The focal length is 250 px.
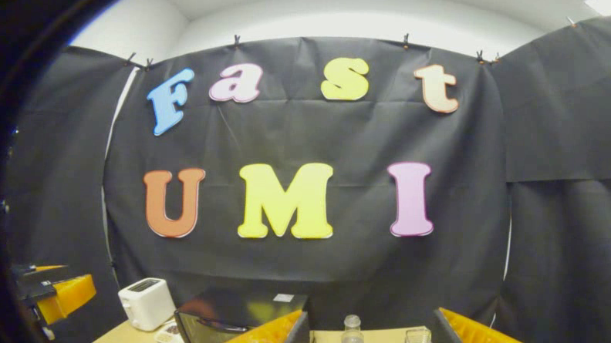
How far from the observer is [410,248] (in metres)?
0.782

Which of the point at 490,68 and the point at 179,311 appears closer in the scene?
the point at 179,311

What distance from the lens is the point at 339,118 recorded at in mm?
956

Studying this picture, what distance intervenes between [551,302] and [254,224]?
1.120 metres

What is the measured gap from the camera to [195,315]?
0.467m

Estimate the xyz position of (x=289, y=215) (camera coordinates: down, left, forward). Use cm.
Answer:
(17.2, 5.8, 85.9)

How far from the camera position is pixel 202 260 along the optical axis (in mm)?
847

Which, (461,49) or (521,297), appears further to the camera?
(461,49)

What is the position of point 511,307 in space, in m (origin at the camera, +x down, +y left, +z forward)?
(0.577, -0.788, 0.568)

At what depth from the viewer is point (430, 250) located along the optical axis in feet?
2.544

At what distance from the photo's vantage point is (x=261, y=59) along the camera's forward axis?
3.481ft

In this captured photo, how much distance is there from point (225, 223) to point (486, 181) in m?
1.045

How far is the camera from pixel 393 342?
21.40 inches

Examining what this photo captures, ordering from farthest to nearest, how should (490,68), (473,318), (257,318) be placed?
(490,68), (473,318), (257,318)

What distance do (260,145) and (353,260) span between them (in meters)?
0.591

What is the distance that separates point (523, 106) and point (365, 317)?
3.893 ft

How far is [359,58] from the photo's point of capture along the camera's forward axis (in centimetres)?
105.2
